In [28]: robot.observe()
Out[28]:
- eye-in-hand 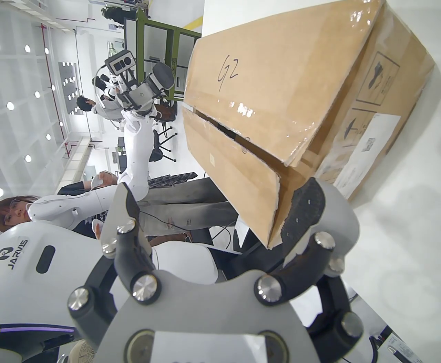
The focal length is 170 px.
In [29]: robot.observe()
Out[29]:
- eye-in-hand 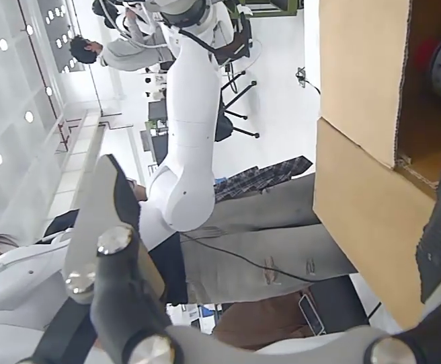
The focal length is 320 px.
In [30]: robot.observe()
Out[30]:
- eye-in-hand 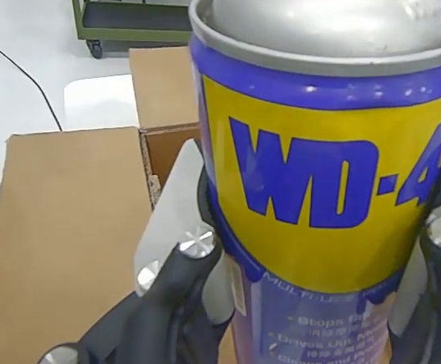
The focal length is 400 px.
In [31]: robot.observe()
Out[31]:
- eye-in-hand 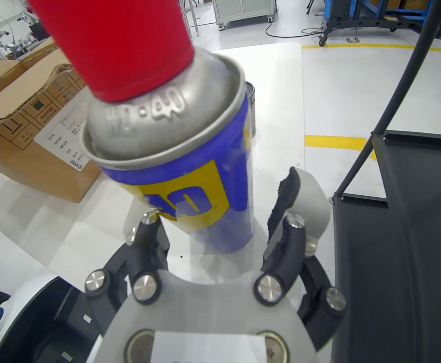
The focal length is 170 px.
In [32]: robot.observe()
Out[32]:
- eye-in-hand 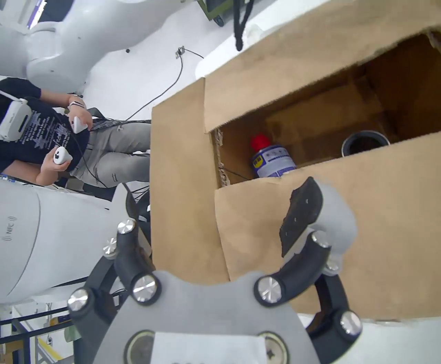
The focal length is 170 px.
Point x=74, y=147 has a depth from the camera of 73.2 cm.
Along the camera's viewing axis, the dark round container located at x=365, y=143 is 22.0 cm out.
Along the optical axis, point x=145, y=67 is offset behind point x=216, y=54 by 142.4 cm.
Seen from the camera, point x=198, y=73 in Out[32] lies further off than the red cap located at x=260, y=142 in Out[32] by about 21.4 cm.
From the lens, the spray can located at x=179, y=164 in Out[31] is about 5.8 cm away.
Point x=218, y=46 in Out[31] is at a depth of 229.6 cm.
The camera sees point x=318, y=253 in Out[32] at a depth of 6.3 cm.
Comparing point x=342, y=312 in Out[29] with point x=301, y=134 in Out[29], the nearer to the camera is point x=342, y=312 in Out[29].
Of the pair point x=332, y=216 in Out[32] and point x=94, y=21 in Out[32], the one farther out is point x=94, y=21 in Out[32].
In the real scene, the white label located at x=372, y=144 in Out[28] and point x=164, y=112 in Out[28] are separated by 294.3 cm, point to point.
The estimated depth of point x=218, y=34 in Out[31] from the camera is 265.4 cm.
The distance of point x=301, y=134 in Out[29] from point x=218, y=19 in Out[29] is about 182.0 cm.
